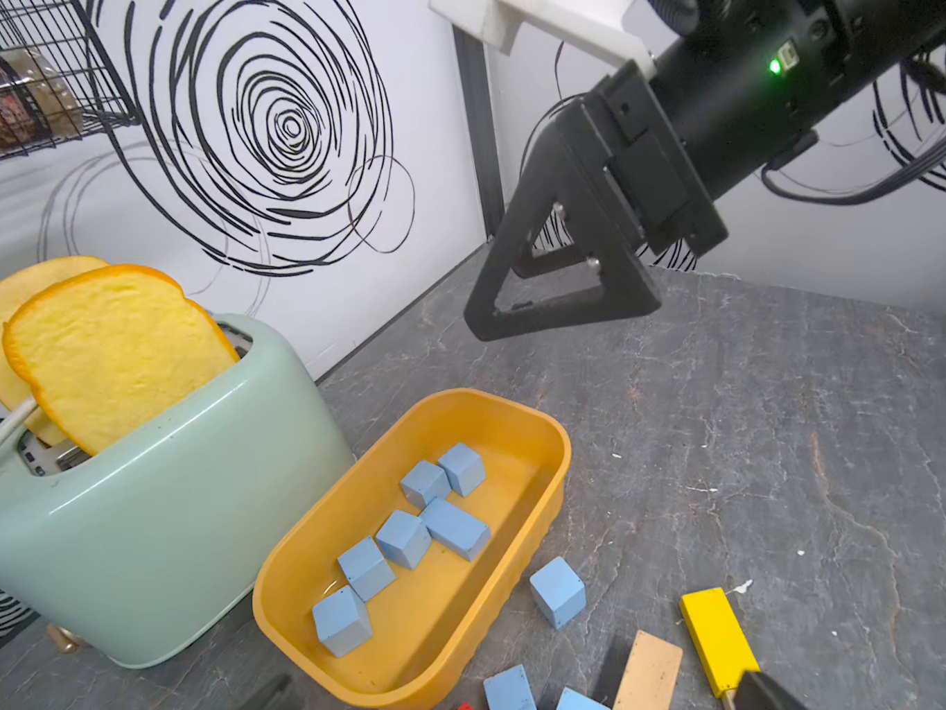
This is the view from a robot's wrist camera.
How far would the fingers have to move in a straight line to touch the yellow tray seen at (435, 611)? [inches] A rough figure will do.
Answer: around 11 in
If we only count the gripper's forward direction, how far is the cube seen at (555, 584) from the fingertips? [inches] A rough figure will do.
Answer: around 7 in
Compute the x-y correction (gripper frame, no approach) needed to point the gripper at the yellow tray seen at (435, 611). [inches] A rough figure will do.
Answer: left: 3 in and down: 8 in
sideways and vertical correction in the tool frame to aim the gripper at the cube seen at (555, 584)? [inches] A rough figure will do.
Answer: right: 1 in and down: 6 in
